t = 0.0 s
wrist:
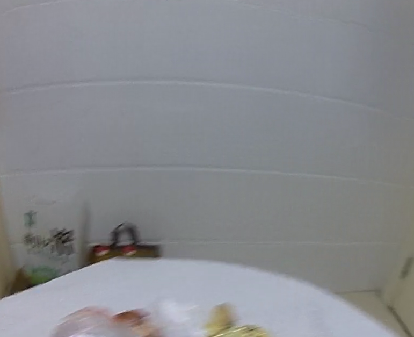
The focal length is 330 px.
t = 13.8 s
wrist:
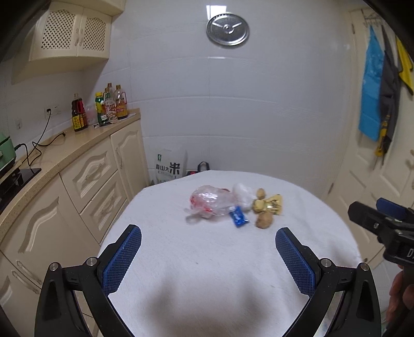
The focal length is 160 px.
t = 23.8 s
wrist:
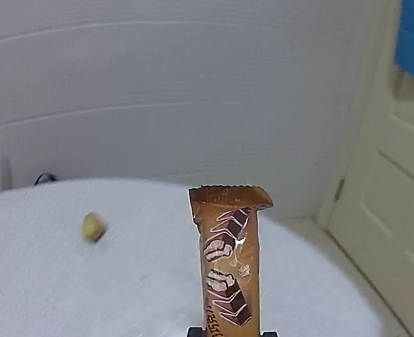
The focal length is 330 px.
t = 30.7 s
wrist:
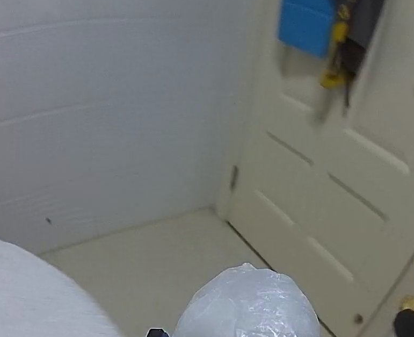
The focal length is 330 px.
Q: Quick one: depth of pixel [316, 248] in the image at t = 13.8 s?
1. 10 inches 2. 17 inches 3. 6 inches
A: 1.
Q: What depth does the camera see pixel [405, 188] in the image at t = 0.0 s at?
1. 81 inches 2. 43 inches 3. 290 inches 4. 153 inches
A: 2.
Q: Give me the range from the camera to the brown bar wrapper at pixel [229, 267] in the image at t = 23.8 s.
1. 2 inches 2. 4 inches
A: 2.
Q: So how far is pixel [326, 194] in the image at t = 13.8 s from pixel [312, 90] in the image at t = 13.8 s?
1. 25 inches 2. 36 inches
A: 2.
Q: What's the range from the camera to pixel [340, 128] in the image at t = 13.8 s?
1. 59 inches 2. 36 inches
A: 2.
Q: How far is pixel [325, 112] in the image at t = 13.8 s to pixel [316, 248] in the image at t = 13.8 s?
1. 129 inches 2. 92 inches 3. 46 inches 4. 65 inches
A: 3.
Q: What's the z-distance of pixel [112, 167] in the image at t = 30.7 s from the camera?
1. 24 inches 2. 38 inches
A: 2.
